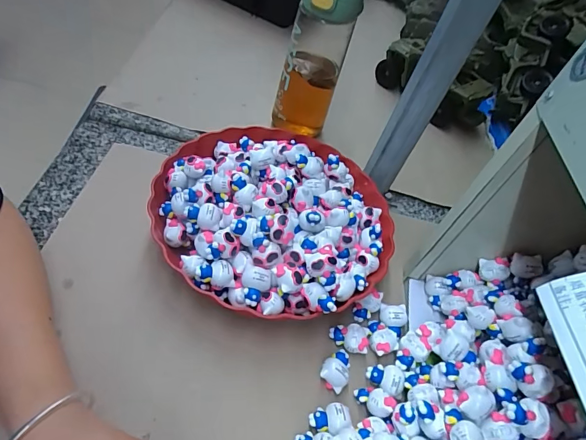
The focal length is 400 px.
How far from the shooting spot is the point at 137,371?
0.326 metres

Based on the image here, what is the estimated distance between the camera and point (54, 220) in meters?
0.391

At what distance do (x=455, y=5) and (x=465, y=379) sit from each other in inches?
12.16

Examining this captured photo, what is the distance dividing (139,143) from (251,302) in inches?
10.80

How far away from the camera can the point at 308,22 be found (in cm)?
45.4

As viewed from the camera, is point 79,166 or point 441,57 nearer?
point 441,57

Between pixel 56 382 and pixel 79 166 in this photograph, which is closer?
pixel 56 382

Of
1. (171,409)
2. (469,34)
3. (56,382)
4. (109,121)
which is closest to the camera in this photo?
(56,382)

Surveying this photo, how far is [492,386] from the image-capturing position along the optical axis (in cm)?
31.5

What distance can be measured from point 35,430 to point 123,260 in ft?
0.572

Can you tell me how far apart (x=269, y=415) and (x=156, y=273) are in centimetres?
16.6

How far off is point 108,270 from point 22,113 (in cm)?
161.5

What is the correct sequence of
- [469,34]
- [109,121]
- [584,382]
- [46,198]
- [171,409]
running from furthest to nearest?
1. [109,121]
2. [46,198]
3. [469,34]
4. [171,409]
5. [584,382]

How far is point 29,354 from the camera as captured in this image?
0.258 m

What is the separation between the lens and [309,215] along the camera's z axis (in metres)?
0.372

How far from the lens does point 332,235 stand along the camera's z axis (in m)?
0.389

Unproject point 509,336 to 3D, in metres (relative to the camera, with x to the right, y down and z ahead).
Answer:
(0.174, 0.094, 0.336)

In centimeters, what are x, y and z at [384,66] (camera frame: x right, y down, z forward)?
(15.6, -26.3, 70.0)

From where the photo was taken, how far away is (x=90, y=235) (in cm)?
38.7

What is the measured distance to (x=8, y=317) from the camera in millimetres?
267

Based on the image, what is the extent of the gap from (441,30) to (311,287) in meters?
0.251

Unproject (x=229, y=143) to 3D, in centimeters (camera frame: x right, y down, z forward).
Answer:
(-7.4, -8.9, 46.4)
